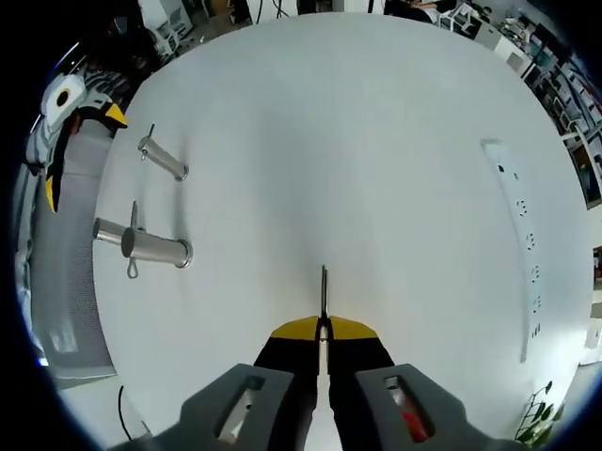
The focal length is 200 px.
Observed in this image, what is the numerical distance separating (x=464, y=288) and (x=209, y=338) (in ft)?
0.703

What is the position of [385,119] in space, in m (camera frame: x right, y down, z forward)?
(0.068, -0.105, 0.161)

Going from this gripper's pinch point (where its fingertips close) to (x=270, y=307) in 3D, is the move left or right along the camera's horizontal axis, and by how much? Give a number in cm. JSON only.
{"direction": "left", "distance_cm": 3.5}

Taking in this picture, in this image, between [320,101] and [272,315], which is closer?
[272,315]

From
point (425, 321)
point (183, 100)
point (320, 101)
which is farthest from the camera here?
point (183, 100)

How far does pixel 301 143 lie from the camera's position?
0.520ft

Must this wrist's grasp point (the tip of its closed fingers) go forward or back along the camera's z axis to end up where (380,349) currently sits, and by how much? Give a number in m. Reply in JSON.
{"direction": "back", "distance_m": 0.058}

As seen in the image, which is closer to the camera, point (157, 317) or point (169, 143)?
point (157, 317)

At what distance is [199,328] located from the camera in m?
0.130

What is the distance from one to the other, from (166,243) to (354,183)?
0.154m

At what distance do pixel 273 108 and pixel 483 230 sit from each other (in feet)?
0.769

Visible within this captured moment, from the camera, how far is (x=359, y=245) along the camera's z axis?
13.9 centimetres

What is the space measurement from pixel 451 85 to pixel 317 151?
0.239 metres

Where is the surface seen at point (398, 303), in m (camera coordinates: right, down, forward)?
(0.061, 0.053, 0.129)

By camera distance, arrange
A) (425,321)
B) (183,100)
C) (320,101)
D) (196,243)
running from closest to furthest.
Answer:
(425,321)
(196,243)
(320,101)
(183,100)

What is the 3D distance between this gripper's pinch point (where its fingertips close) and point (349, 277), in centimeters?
3.6

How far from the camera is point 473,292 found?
0.409 ft

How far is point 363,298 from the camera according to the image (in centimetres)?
13.1

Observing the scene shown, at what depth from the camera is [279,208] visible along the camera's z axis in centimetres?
14.7

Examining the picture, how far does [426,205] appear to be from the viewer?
0.142 m

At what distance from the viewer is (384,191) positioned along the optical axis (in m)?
0.146

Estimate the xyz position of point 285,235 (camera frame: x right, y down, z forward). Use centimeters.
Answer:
(-2.1, 0.4, 14.3)

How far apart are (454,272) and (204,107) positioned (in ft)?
1.020

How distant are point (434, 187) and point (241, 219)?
0.161 meters

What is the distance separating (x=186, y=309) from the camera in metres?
0.133

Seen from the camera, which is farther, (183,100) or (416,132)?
(183,100)

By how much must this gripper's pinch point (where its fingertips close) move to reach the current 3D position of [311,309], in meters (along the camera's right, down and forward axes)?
(-0.006, -0.006, 0.005)
